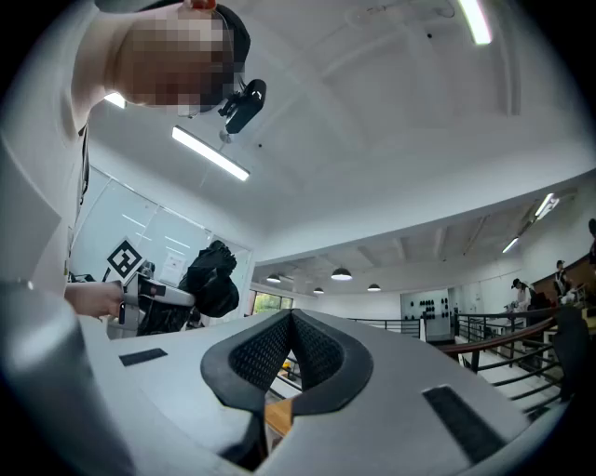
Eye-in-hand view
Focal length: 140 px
How far does the spot at pixel (x=243, y=216) lie from the point of view of this shot? (in meters)
Answer:
Around 3.02 m.
What's the z-distance of the spot at pixel (x=398, y=262) from the camera? (in meters)
Answer:
Around 5.73 m.
the depth at the spot at pixel (x=261, y=234)? (in meters)
Answer:
Around 3.22 m.
